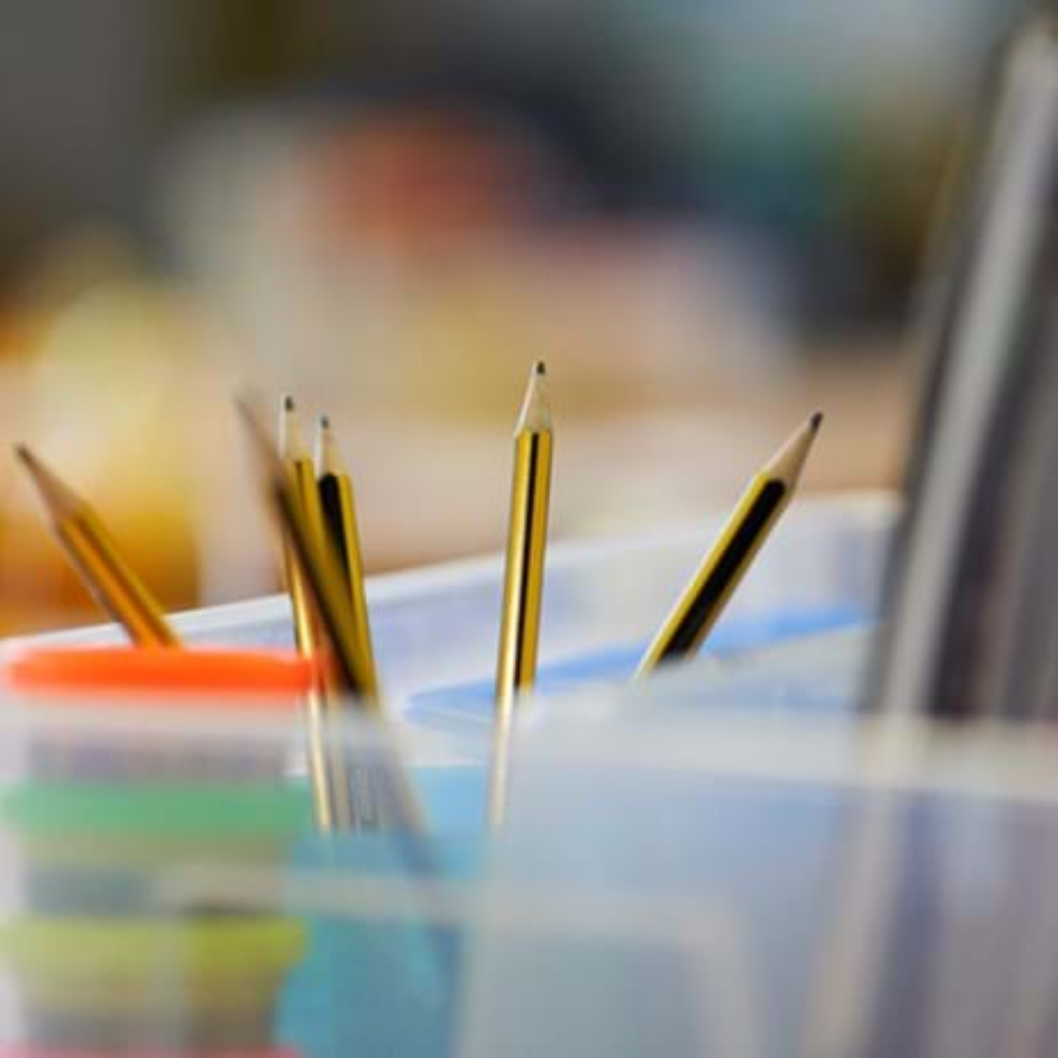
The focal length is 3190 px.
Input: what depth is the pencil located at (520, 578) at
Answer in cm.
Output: 62.2 centimetres
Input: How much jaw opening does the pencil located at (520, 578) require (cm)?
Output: 0.6 centimetres
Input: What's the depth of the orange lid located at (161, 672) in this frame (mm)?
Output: 549 millimetres
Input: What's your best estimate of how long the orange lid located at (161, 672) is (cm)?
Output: 5.3 centimetres
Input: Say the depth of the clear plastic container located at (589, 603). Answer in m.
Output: 0.787 metres
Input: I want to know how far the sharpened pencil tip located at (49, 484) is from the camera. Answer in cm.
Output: 59.7 centimetres
